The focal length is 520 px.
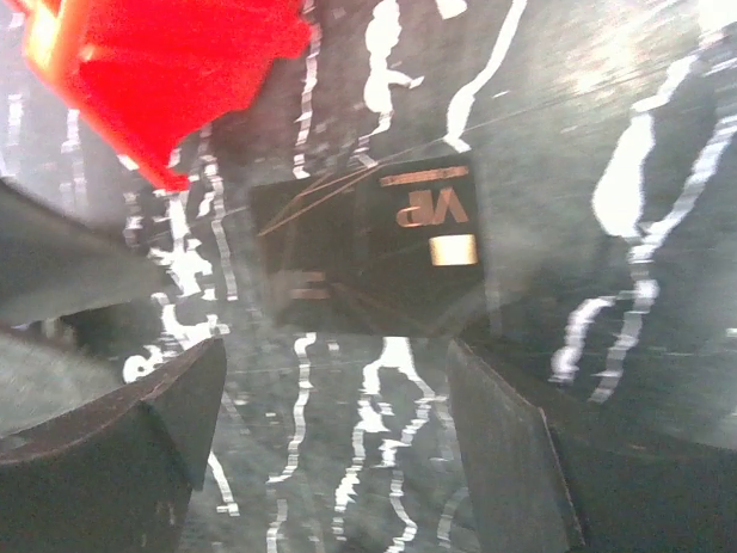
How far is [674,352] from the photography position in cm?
12.7

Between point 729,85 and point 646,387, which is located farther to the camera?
point 646,387

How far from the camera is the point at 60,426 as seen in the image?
80mm

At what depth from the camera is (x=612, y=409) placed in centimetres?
13.8

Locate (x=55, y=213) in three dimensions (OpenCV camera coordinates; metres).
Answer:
(-0.125, -0.025, 0.200)

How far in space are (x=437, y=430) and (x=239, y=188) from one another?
108 mm

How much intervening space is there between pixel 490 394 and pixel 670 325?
0.052 m

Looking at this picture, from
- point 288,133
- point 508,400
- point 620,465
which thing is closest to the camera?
point 620,465

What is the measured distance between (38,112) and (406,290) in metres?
0.204

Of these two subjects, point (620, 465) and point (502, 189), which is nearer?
point (620, 465)

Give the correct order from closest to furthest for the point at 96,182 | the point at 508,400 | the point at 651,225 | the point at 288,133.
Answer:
the point at 508,400, the point at 651,225, the point at 288,133, the point at 96,182

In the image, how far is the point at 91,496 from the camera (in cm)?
6.8

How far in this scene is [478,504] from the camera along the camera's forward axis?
0.118 m

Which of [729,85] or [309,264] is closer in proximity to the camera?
[729,85]

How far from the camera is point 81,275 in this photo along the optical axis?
0.680 ft

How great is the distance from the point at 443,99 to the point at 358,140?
0.029m

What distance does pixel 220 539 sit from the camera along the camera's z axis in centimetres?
25.1

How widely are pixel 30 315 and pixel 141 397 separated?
150 mm

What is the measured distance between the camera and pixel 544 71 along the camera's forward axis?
0.126 meters

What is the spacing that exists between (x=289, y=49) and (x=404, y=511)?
15.8cm

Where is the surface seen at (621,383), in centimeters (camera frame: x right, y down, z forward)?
(6.5, 2.8, 13.5)

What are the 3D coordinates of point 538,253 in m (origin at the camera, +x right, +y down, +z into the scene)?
(0.044, -0.006, 0.138)

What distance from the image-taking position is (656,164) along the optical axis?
120 millimetres
